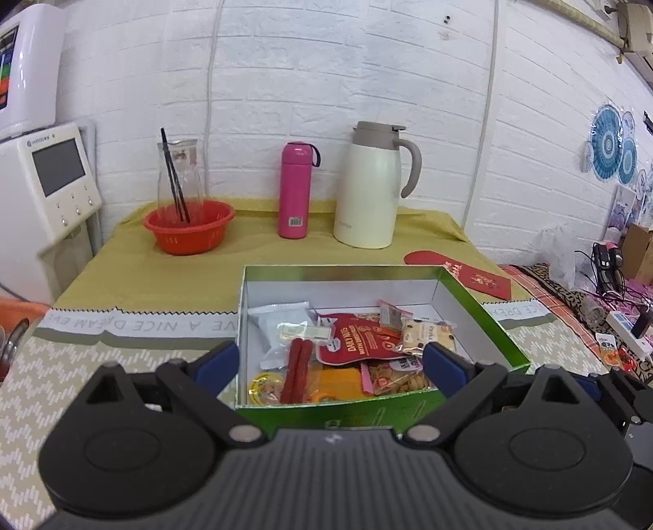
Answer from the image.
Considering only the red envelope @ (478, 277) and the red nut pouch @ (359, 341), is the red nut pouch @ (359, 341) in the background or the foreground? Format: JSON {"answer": "the foreground"}
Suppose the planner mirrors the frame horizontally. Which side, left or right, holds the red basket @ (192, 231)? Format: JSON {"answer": "right"}
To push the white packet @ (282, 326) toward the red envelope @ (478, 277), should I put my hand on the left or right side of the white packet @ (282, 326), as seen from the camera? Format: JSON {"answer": "left"}
